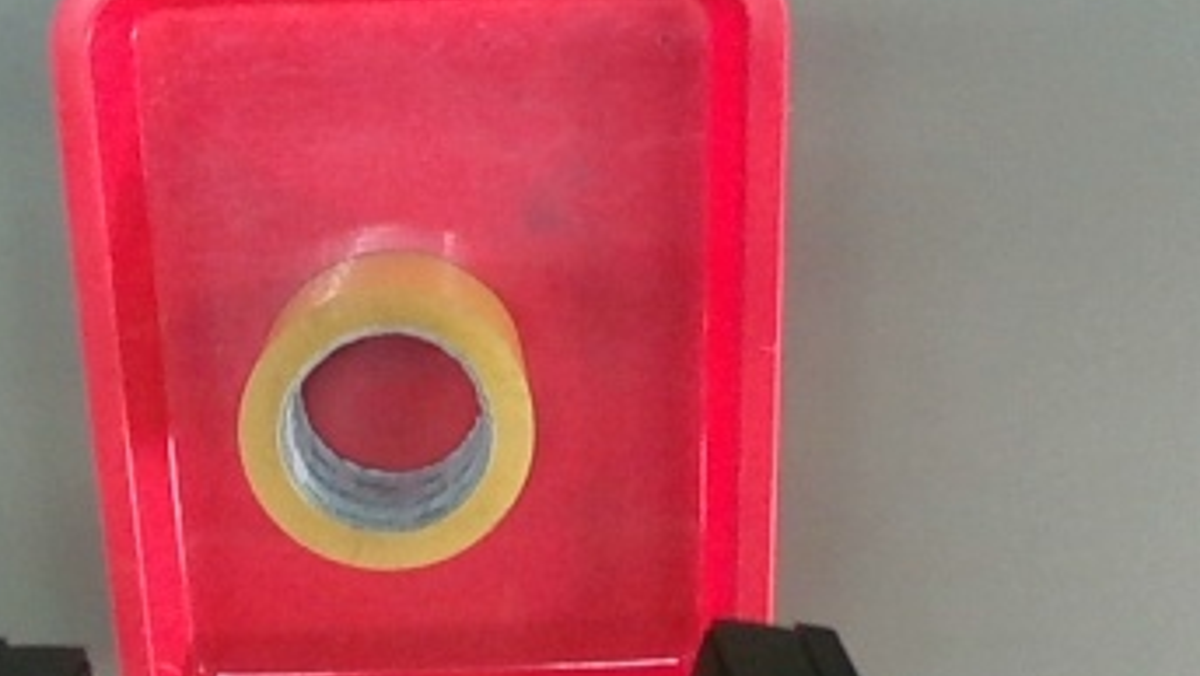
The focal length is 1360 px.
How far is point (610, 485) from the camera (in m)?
0.561
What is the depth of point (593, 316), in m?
0.542
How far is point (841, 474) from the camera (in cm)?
56.2
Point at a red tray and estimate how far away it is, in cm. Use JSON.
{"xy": [533, 117], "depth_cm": 52.1}
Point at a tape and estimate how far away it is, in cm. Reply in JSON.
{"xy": [355, 513], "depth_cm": 52.0}
